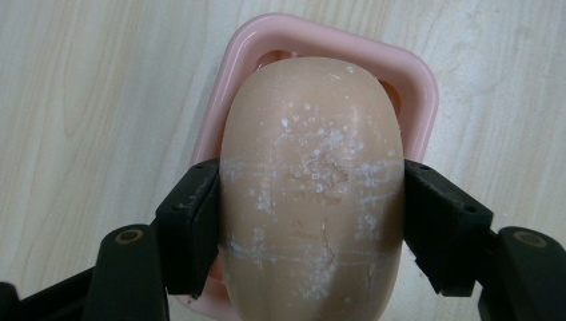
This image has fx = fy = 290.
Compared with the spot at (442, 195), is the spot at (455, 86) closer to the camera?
No

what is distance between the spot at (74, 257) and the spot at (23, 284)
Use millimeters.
Around 30 millimeters.

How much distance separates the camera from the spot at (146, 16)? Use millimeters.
144 millimeters.

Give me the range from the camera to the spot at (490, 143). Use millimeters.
The depth is 141 millimeters.

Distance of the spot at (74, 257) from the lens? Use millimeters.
The spot at (74, 257) sits about 147 millimeters away.

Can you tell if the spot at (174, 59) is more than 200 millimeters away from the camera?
No

